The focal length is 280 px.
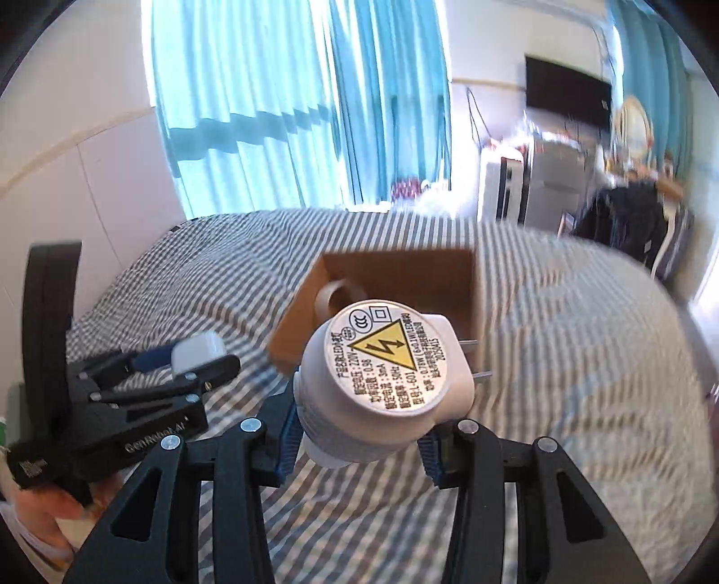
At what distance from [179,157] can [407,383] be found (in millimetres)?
1208

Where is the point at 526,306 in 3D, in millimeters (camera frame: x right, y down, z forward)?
(266, 7, 383)

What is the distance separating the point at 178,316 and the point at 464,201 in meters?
2.141

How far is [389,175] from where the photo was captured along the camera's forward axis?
218.9 cm

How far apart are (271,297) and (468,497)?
0.460 m

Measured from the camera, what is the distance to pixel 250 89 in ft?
3.366

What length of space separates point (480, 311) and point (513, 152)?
1.686 metres

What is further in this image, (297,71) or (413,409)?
(297,71)

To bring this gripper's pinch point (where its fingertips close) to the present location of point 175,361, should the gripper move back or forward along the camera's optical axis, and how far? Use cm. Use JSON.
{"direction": "forward", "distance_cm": 3.0}

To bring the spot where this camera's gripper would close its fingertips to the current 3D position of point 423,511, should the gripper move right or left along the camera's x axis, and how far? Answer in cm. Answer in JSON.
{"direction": "right", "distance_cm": 5.8}

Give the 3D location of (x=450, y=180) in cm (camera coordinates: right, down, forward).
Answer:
(72.1, -96.1, 196.9)

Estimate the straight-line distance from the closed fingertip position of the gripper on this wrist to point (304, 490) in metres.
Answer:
0.203

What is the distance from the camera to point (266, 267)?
0.548 metres

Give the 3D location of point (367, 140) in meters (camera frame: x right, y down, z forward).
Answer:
(0.068, -1.325, 2.008)

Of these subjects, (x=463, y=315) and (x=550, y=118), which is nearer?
(x=463, y=315)

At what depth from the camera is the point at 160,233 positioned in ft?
2.547

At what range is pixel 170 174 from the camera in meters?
0.757

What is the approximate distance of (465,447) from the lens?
68 mm

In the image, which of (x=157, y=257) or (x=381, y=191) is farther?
(x=381, y=191)

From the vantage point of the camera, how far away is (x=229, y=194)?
114.4cm

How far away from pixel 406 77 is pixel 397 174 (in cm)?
86.7

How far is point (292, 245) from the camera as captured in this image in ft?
2.008

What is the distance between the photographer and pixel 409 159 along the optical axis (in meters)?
2.061

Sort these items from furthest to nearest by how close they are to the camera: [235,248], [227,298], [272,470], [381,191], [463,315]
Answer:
[381,191] → [235,248] → [227,298] → [463,315] → [272,470]

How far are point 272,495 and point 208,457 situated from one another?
0.772 ft

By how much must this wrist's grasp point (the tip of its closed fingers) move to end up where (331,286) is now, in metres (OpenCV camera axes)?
(-0.039, -0.057, 0.253)

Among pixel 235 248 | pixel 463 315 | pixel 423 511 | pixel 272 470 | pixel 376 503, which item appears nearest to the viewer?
pixel 272 470
